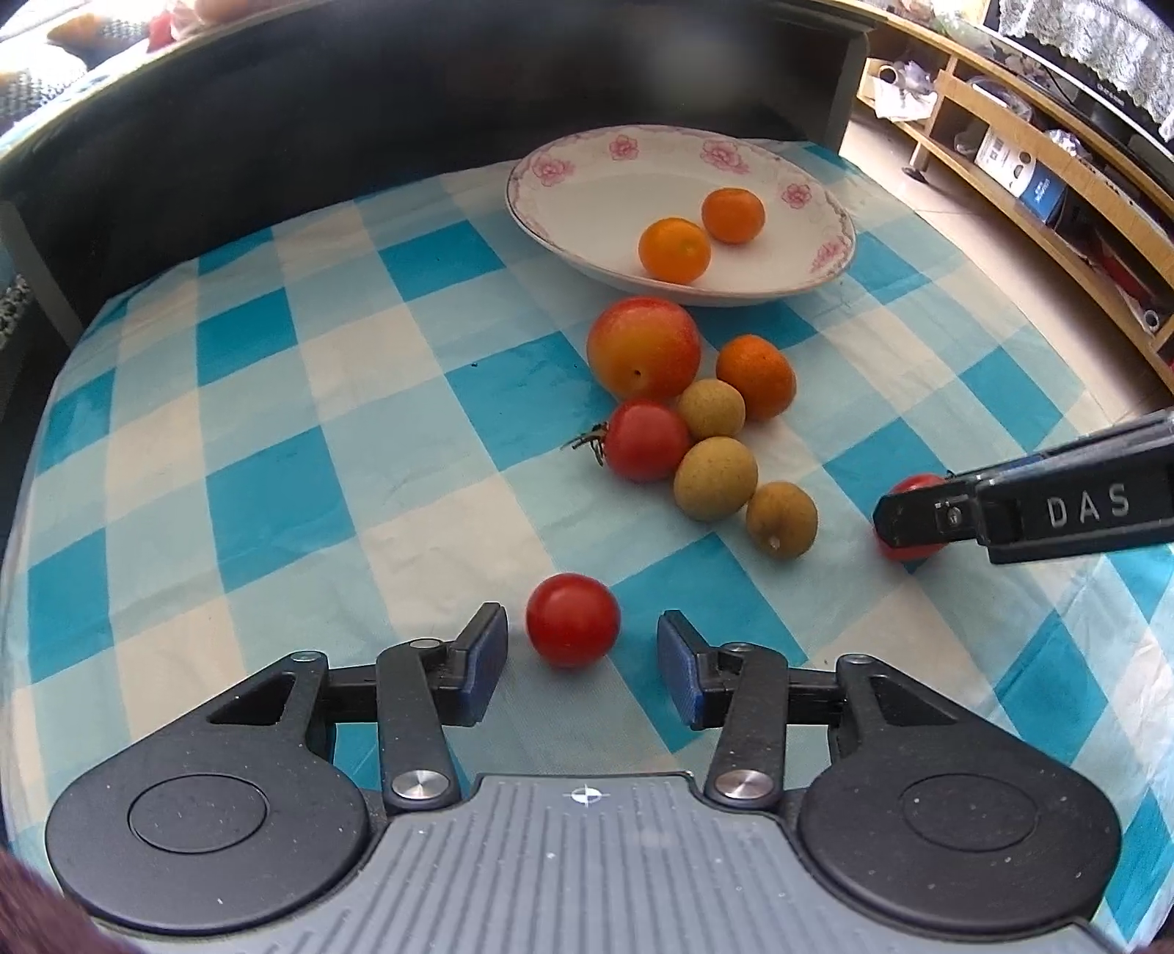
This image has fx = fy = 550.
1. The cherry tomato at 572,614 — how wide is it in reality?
2.5 centimetres.
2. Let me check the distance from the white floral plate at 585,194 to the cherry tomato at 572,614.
24.4 centimetres.
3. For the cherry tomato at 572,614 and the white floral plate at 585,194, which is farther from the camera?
The white floral plate.
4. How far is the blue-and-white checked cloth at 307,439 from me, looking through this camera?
19.8 centimetres.
